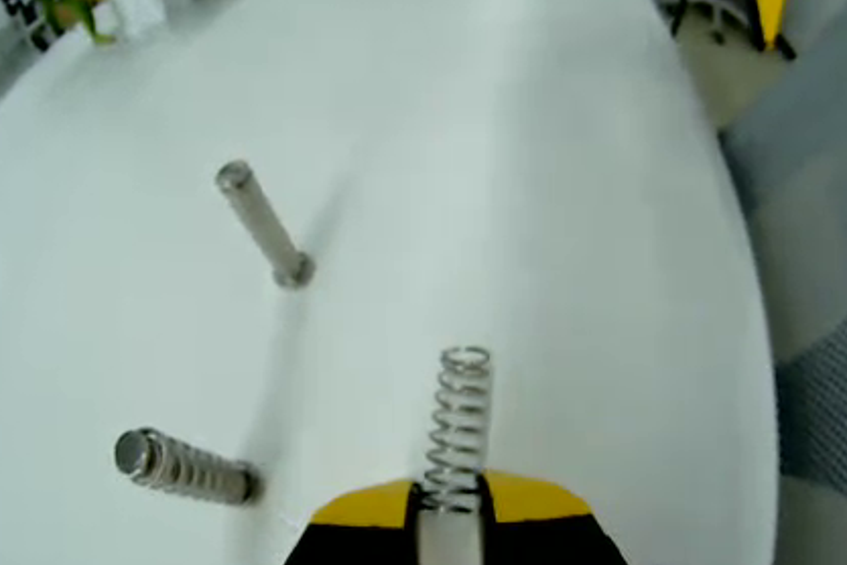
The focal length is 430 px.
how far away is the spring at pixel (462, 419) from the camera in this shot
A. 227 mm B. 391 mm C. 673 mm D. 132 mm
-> D.
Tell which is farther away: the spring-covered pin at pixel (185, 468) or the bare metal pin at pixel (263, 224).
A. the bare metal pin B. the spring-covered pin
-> A.
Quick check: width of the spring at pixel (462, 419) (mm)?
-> 17 mm
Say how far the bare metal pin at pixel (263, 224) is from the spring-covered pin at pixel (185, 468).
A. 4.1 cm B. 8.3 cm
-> B.
